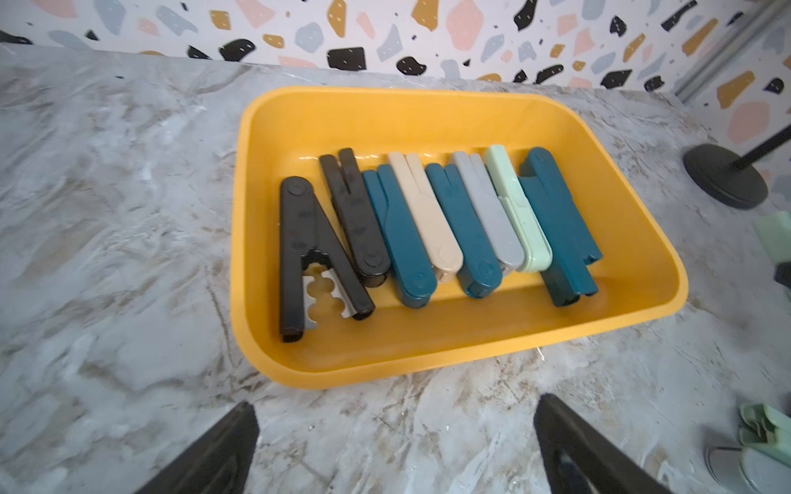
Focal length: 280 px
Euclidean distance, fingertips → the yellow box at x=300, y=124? About 10.1 inches
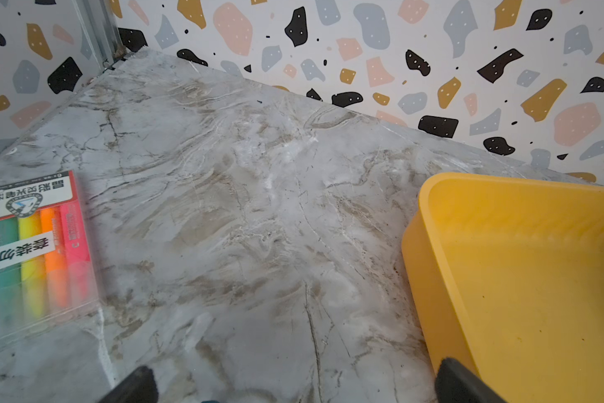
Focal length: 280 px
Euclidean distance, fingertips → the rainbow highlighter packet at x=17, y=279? About 8.8 inches
